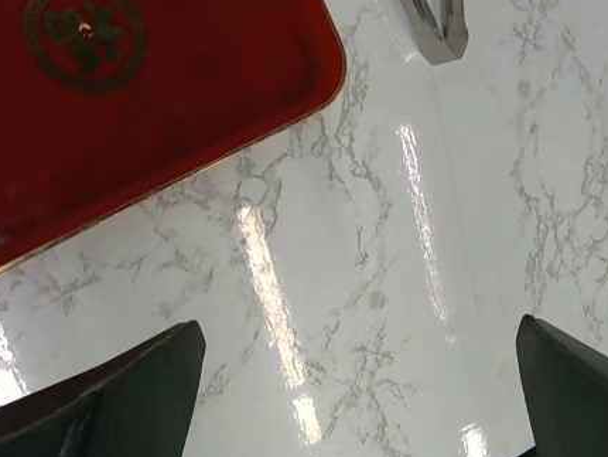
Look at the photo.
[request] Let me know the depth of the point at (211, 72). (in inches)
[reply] ~12.4 inches
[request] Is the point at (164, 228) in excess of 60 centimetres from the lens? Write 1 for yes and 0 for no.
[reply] 0
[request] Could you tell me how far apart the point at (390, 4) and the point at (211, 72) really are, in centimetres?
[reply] ~12.8 centimetres
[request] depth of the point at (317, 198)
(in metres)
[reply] ~0.344 metres
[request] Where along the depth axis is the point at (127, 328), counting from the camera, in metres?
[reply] ~0.306 metres
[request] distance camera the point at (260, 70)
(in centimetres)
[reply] ~32.5 centimetres
